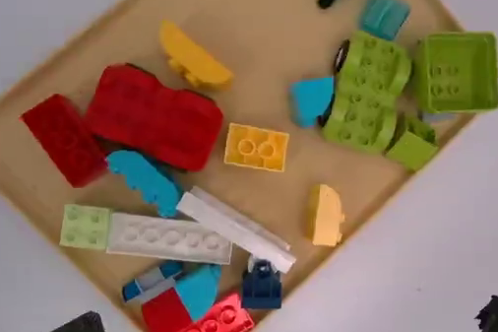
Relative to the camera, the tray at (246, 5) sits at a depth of 0.323 m.
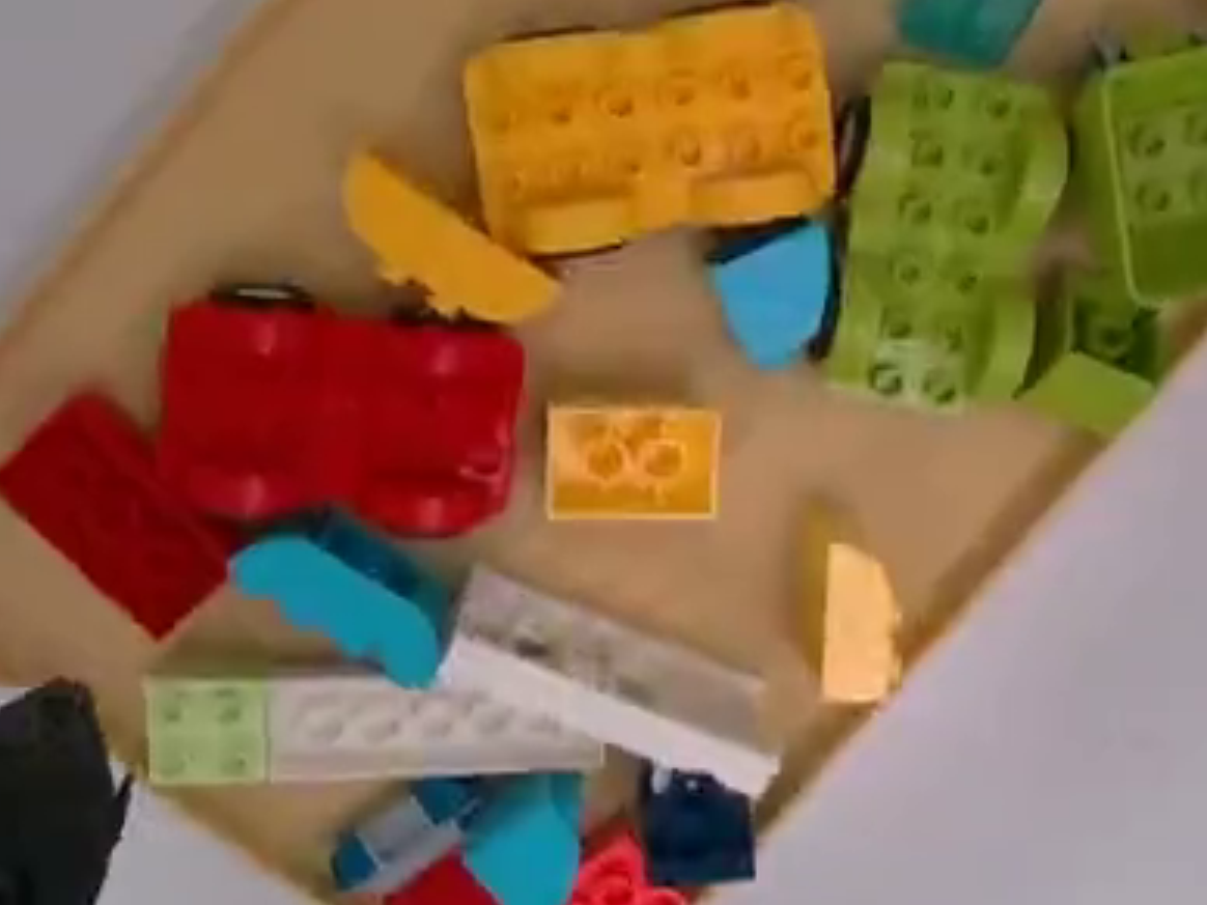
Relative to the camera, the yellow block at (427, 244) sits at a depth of 0.314 m.
